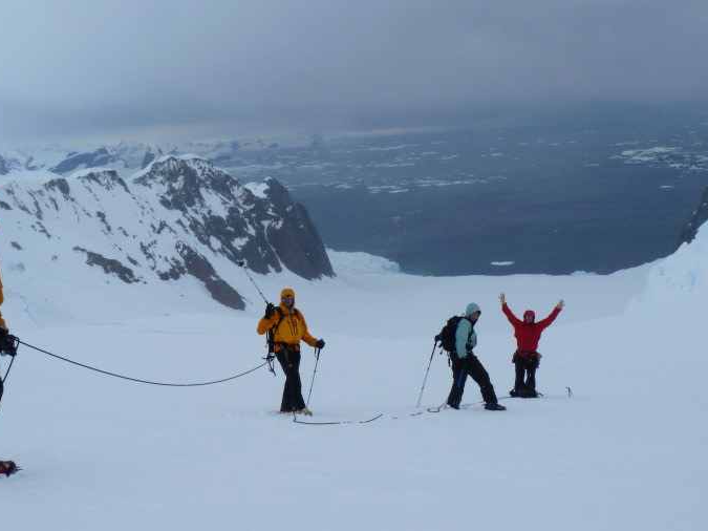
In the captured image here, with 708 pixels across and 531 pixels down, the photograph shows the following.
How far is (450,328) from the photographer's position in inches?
365

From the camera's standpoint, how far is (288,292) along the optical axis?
29.5 feet

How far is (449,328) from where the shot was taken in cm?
927

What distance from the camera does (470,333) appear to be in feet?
29.9

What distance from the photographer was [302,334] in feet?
31.4

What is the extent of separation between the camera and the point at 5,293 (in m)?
56.0

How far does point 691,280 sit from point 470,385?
1967 cm

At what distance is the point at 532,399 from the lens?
419 inches

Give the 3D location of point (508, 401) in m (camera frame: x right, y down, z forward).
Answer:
(2.70, 2.37, 10.45)

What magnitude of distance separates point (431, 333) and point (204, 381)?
67.9 meters

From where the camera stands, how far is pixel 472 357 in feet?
30.4

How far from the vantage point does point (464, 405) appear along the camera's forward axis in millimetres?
9862

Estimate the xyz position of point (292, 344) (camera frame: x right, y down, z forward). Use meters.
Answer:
(-0.97, 1.24, 9.32)

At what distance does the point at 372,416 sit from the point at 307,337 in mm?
1621

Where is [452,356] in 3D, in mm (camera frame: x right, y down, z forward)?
(1548, 1421, 9356)

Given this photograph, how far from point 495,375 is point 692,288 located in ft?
54.6
